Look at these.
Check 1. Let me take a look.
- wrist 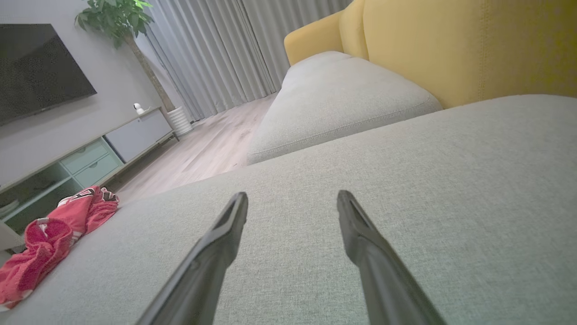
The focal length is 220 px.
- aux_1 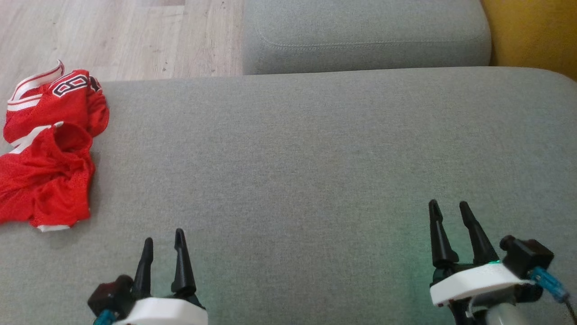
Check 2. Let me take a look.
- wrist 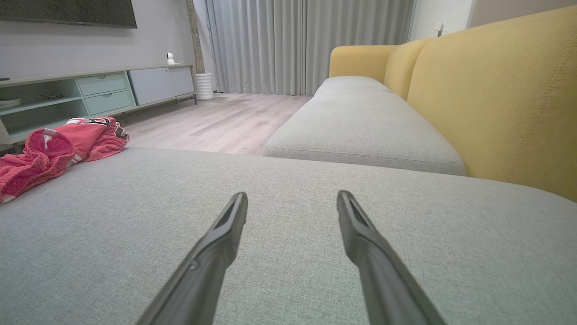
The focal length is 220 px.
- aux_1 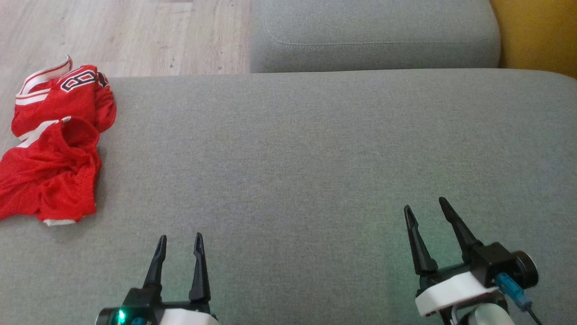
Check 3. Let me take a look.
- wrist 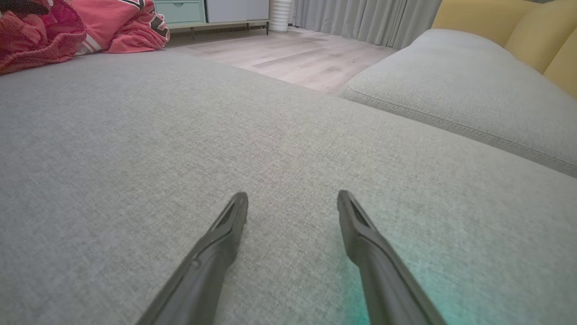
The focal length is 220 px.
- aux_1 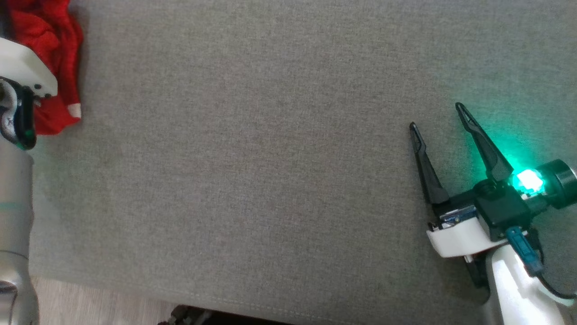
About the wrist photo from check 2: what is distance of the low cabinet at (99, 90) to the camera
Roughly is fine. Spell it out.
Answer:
One hundred seventy-eight centimetres.
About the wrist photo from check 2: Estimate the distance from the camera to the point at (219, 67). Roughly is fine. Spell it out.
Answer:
Three hundred seventy-five centimetres.
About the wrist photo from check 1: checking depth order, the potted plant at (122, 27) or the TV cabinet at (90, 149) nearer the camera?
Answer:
The TV cabinet.
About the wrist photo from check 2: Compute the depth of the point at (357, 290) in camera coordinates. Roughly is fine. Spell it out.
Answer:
Nineteen centimetres.
